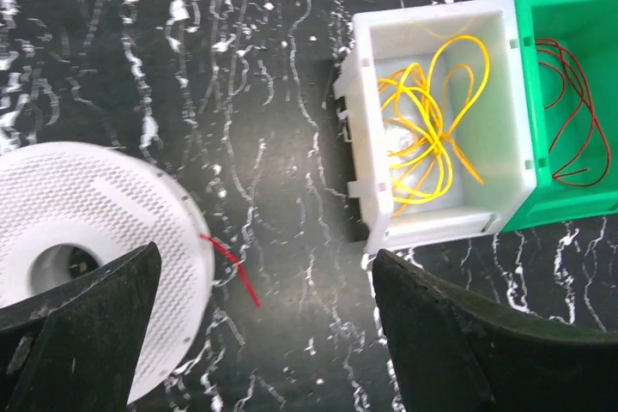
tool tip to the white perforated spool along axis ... 3.7 inches.
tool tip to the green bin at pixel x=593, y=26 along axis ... 9.7 inches.
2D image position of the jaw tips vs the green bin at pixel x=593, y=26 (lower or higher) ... Lower.
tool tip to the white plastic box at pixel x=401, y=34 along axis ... 8.0 inches.
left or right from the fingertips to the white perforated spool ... Left.
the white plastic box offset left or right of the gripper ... Right by 4.1 inches.
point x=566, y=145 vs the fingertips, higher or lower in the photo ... Higher.
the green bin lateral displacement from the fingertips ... Right by 11.2 inches.
